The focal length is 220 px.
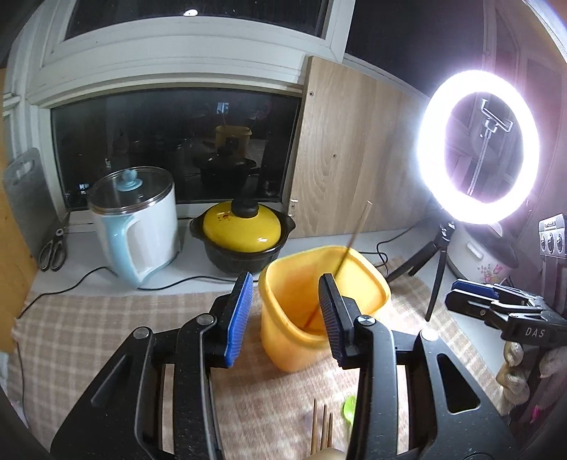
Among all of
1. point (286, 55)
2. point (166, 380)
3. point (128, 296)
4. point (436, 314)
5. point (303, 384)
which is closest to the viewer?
point (166, 380)

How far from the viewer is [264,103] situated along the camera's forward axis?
43.9cm

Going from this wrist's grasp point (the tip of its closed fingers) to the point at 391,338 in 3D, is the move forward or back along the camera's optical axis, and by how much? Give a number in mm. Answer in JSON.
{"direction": "back", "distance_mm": 67}

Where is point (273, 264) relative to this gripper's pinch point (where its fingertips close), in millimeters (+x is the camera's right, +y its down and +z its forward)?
(-11, 9, 103)

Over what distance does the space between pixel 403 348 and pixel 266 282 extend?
0.162 metres

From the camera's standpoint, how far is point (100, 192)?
27.3 cm

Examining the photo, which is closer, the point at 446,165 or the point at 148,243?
the point at 446,165

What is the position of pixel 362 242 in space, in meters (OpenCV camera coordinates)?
(0.216, 0.051, 0.572)

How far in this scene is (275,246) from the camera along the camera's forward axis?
1.231 ft

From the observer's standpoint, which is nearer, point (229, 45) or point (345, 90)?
point (229, 45)

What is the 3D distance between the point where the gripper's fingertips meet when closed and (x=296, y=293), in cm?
17.1

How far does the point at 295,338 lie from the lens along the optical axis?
0.575ft

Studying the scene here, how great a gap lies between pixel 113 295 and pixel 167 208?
192mm

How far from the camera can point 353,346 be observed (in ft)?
0.229

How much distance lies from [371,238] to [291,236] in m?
0.246

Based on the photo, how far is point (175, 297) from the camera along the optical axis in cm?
32.2

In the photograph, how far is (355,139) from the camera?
45.3 centimetres

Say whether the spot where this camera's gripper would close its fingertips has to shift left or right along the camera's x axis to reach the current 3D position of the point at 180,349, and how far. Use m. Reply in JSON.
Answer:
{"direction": "left", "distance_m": 0.035}

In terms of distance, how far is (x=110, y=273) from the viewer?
12.36 inches

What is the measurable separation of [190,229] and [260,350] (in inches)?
9.24

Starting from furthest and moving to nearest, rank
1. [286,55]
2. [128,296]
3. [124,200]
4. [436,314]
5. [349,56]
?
1. [349,56]
2. [436,314]
3. [286,55]
4. [128,296]
5. [124,200]

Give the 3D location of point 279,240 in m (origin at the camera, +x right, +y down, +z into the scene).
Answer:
(-0.008, 0.030, 0.397)

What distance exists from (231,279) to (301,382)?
219 mm

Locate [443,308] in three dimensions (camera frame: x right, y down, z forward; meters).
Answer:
(0.378, 0.200, 0.387)

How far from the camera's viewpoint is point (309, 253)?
0.884 ft

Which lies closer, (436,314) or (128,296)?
(128,296)

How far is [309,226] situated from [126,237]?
0.398 m
